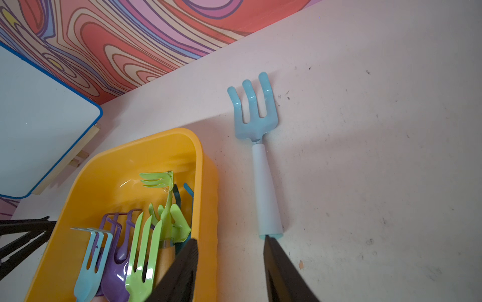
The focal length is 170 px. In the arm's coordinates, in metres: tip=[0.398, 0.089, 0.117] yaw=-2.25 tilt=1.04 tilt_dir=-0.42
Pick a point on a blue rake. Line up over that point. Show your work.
Blue rake: at (263, 169)
Spot straight below the gripper: (274, 251)
Offset right in the picture ≈ -0.001 m
Offset up in the picture ≈ 0.080 m
Picture right, in the arm's axes = (cos(yaw), sin(yaw)) = (cos(-2.25), sin(-2.25)) = (-0.628, -0.778)
Picture up, in the arm's axes = (-sin(yaw), cos(yaw)) = (0.778, -0.628)
Move = offset right × picture right + offset up × picture up = -0.001 × (-0.628, -0.778) + 0.080 × (0.778, -0.628) = (0.063, -0.049) m
Goal = tip + move = (0.398, 0.089) + (0.063, -0.049) = (0.461, 0.040) m
Length of the move = √(0.063² + (-0.049)²) = 0.080 m
Lined up before moving (within 0.02 m)? 0.080 ≥ 0.02, so no
